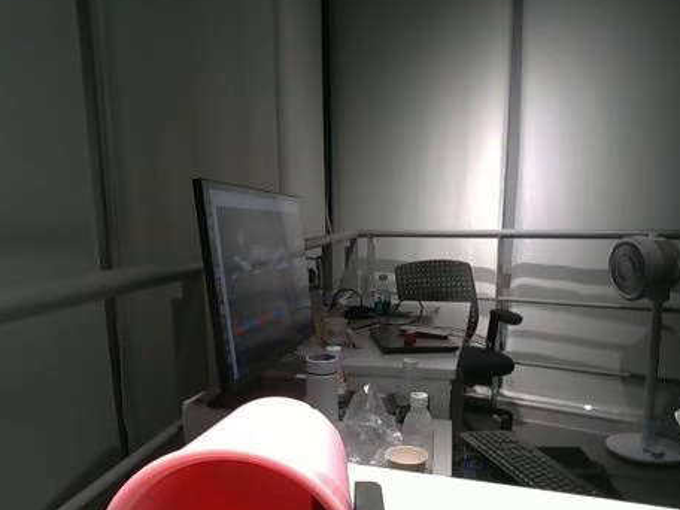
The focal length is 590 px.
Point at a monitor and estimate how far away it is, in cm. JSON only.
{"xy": [254, 298], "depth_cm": 116.3}
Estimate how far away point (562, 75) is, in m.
2.729
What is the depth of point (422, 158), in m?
3.042
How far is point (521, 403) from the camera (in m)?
3.153
